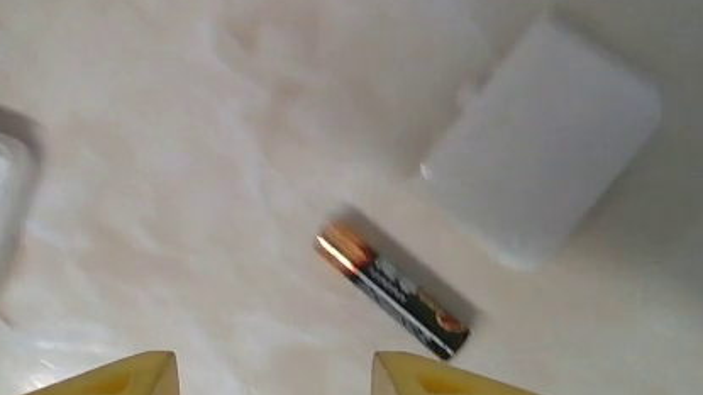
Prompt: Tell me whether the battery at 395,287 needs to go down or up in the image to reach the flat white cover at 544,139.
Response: Up.

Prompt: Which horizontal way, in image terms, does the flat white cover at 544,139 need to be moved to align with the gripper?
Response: Left.

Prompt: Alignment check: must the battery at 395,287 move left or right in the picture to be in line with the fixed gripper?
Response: Left.

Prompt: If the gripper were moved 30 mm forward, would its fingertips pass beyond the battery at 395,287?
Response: No.

